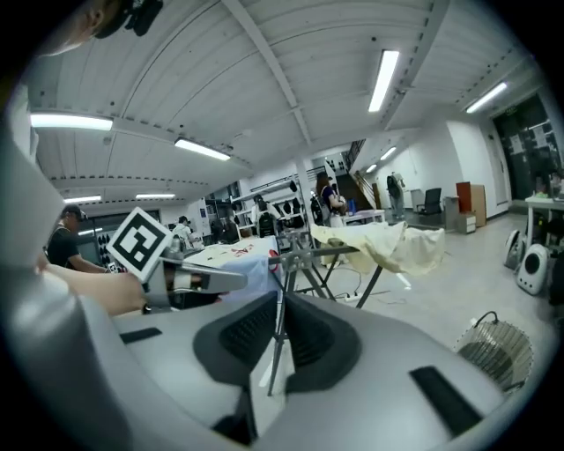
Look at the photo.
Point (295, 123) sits 236.1 centimetres from the camera.
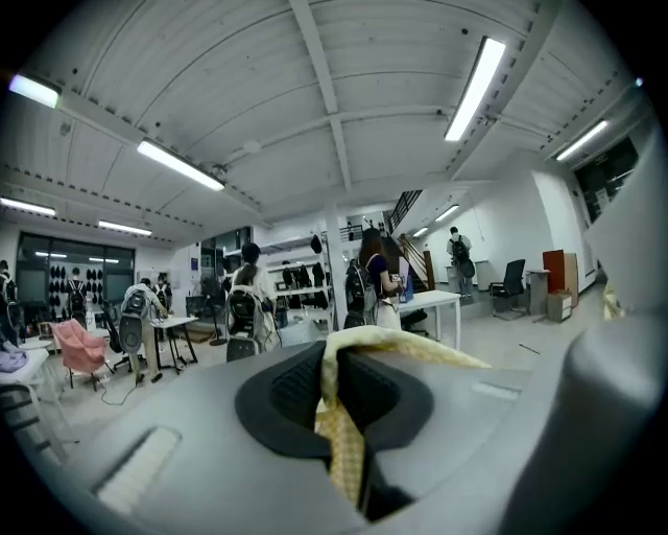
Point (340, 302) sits 265.6 centimetres from the camera.
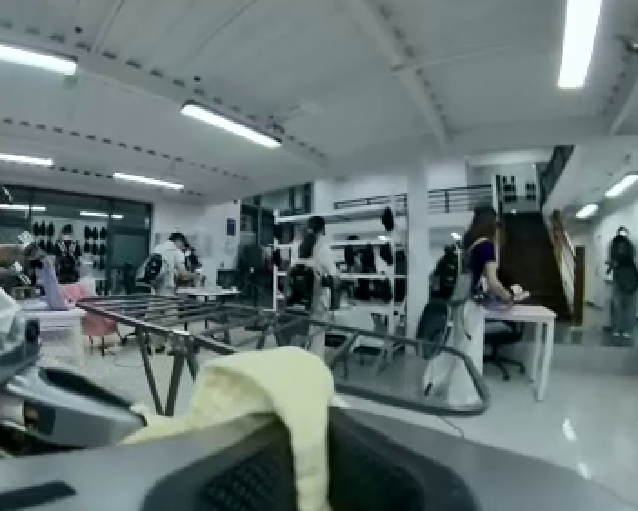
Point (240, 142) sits 383.4 centimetres from the camera.
